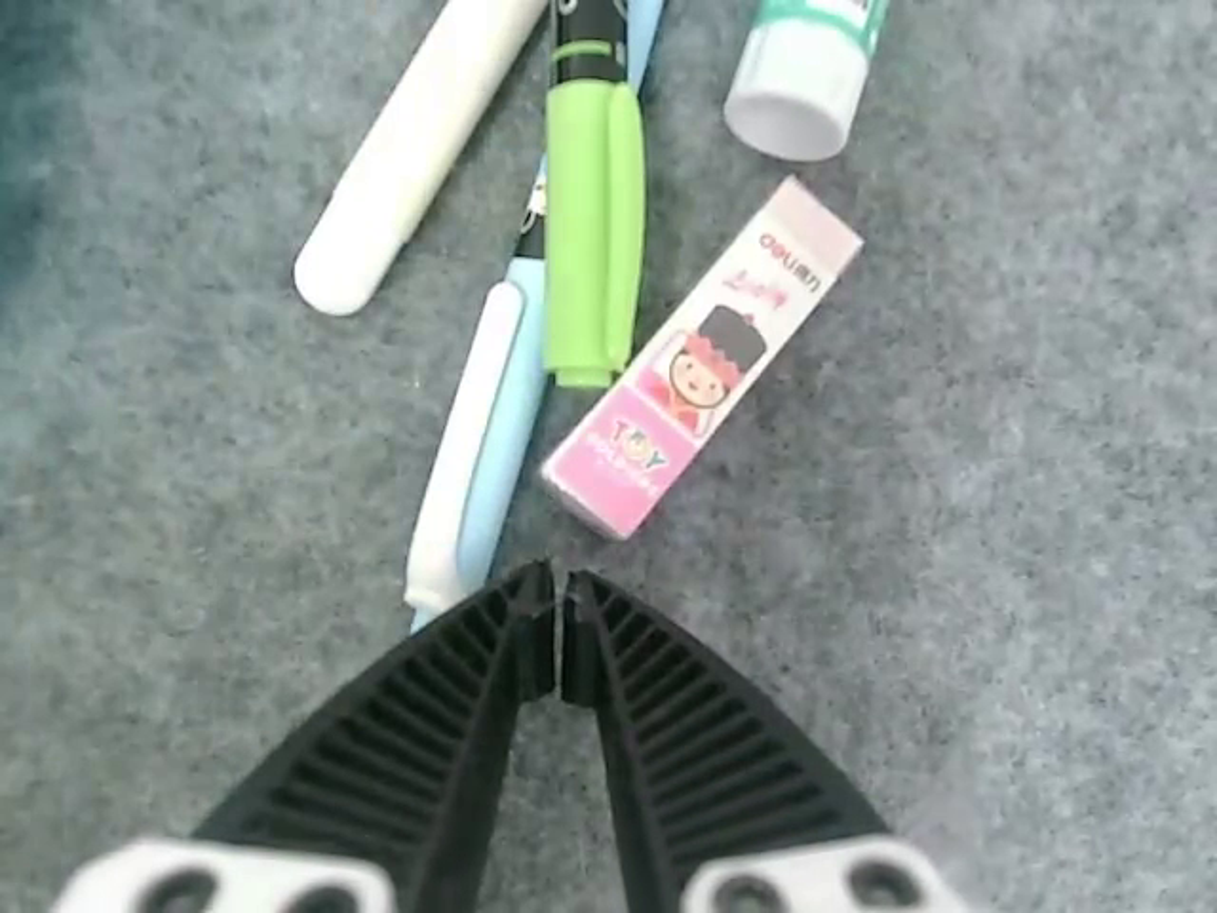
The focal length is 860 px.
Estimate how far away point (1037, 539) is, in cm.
15.4
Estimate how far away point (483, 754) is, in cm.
9.9
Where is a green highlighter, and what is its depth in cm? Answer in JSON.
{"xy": [594, 212], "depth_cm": 11.5}
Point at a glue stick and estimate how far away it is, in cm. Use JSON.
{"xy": [809, 78], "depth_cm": 12.6}
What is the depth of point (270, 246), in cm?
12.7
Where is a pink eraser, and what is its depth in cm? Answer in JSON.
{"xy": [704, 364], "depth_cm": 12.4}
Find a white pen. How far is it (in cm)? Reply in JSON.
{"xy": [409, 160], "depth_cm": 12.4}
